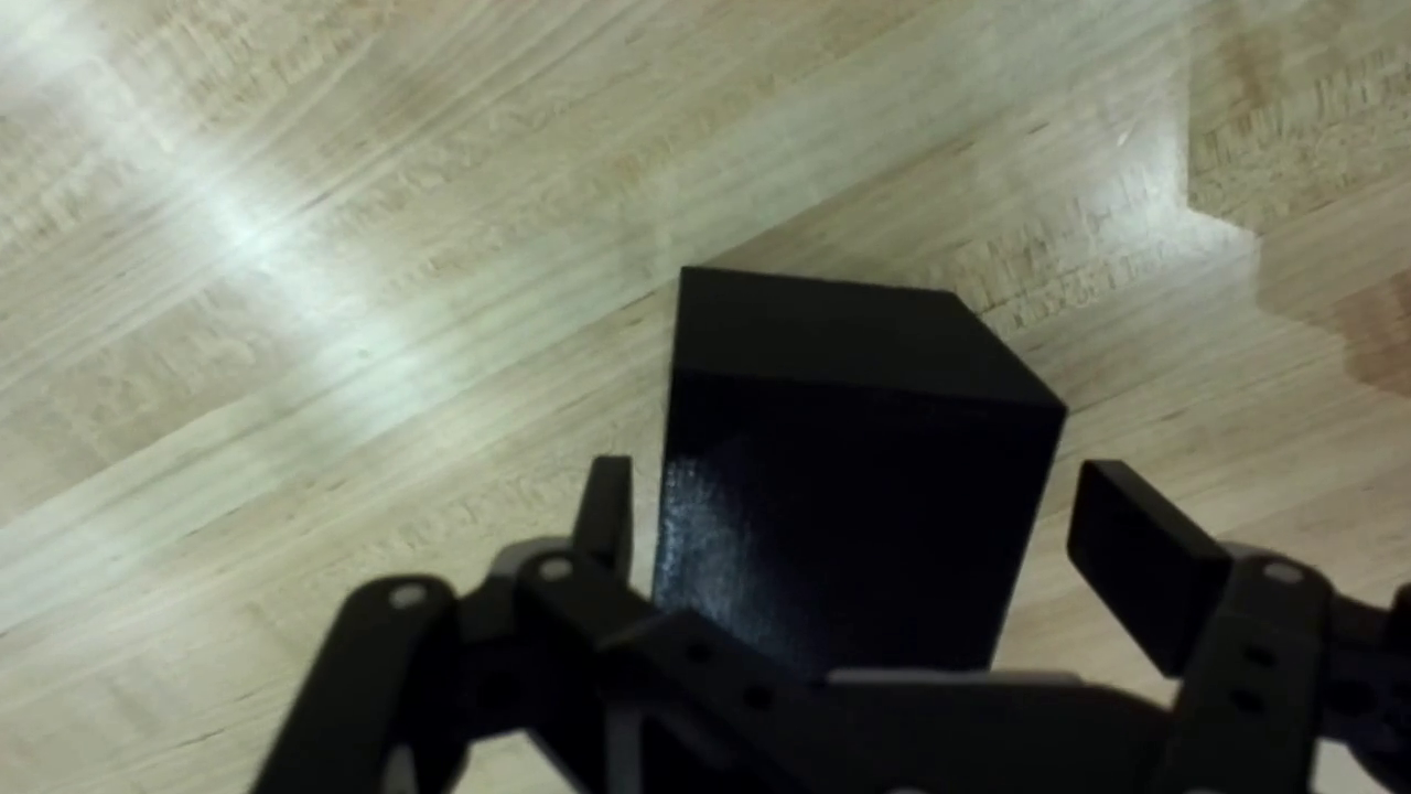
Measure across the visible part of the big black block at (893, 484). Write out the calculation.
Physical span ≈ 6.3 cm
Endpoints: (663, 462), (1038, 499)
Span in the image = sqrt((1038 - 663)^2 + (499 - 462)^2) = 377 px
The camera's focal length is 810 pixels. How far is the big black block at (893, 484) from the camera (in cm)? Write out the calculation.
Depth = focal length * physical span / span in the image = 810 * 6.3 / 377 = 13.5 cm
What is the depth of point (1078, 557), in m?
0.159
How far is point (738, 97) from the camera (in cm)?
18.0
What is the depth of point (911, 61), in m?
0.175
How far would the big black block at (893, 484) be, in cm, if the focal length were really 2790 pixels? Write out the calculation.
Depth = focal length * physical span / span in the image = 2790 * 6.3 / 377 = 46.6 cm
